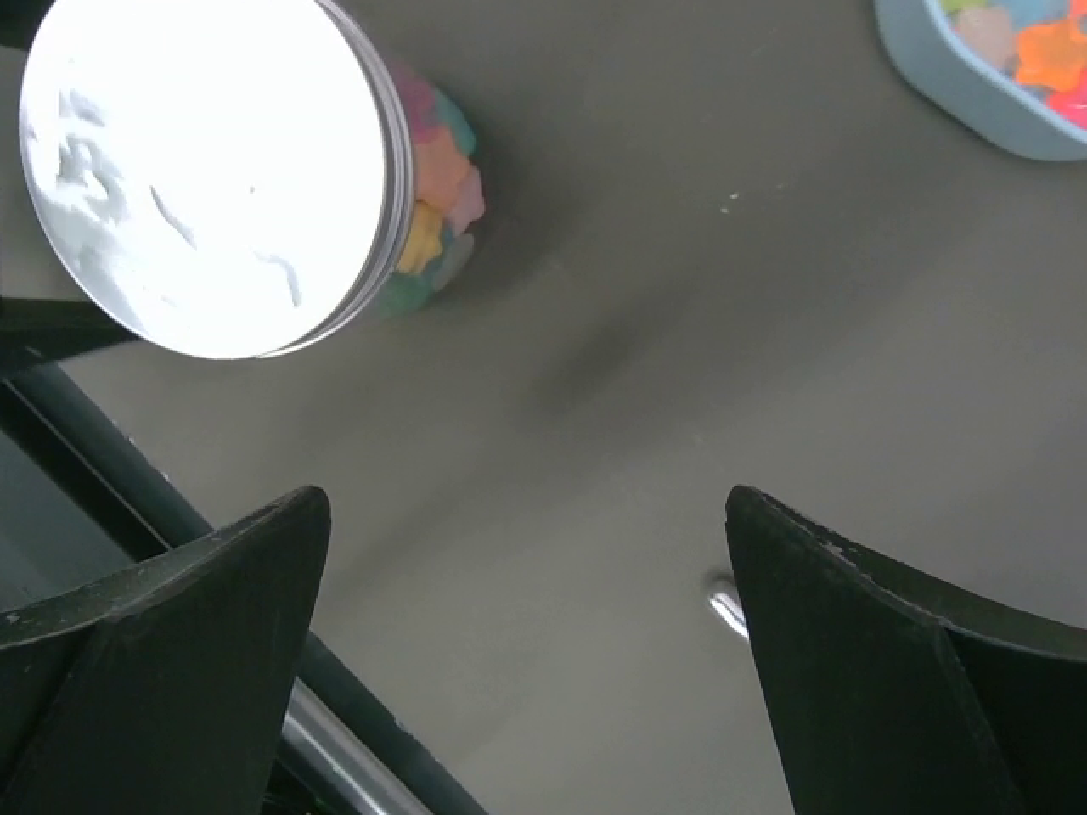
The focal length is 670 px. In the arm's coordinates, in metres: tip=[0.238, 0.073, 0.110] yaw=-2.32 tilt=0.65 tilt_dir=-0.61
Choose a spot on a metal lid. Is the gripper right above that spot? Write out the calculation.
Metal lid: pixel (206, 136)
Going straight down, the gripper lands at: (559, 405)
Offset right in the picture ~ -0.068 m
Offset up in the picture ~ 0.077 m
Picture right, in the arm's axes = (cos(yaw), sin(yaw)) = (cos(-2.32), sin(-2.32)) = (-0.681, -0.732)
Picture up, in the arm's axes = (-sin(yaw), cos(yaw)) = (0.732, -0.681)
Move = offset right * picture right + offset up * picture up = -0.068 * (-0.681, -0.732) + 0.077 * (0.732, -0.681) = (0.103, -0.003) m
New position = tip + move = (0.238, 0.073) + (0.103, -0.003) = (0.341, 0.070) m
Distance to move = sqrt(0.103**2 + (-0.003)**2) = 0.103 m
Lined up (within 0.02 m)? 0.103 >= 0.02, so no
